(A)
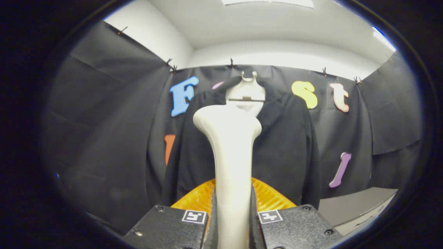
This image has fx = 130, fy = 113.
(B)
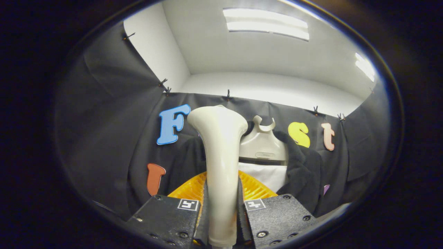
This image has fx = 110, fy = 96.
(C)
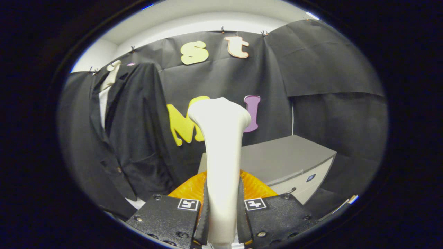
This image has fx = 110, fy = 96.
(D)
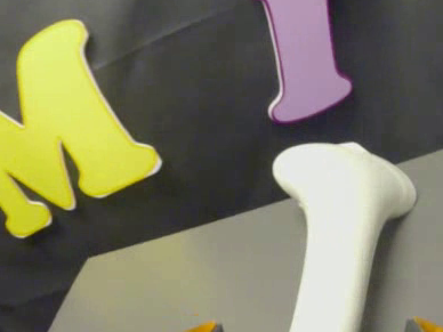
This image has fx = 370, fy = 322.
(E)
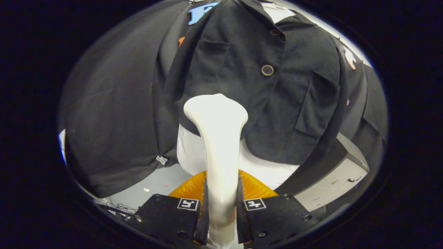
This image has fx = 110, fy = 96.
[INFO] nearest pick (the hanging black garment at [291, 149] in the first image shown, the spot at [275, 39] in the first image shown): hanging black garment at [291, 149] in the first image shown
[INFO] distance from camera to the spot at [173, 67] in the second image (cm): 133.5
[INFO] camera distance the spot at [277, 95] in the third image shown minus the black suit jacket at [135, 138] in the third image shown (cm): 49.4
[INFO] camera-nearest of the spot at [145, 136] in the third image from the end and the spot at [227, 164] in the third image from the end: spot at [227, 164] in the third image from the end
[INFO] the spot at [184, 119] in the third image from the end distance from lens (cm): 64.0
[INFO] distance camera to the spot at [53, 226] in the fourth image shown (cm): 60.3
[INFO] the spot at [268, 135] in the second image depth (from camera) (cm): 25.2
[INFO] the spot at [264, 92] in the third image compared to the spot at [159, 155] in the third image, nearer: spot at [159, 155] in the third image
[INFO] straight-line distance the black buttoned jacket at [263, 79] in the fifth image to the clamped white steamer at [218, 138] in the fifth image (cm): 15.5
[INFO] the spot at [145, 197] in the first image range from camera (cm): 65.0
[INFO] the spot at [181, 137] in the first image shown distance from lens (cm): 39.2
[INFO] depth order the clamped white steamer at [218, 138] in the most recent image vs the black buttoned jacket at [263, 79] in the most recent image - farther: black buttoned jacket
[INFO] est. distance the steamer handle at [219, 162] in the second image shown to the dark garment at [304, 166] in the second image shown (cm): 20.6
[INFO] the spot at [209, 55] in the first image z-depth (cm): 161.8
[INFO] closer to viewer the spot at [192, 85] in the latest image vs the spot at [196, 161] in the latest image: spot at [192, 85] in the latest image
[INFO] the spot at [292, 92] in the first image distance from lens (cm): 75.5
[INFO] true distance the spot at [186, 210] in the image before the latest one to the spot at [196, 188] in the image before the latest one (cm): 4.6
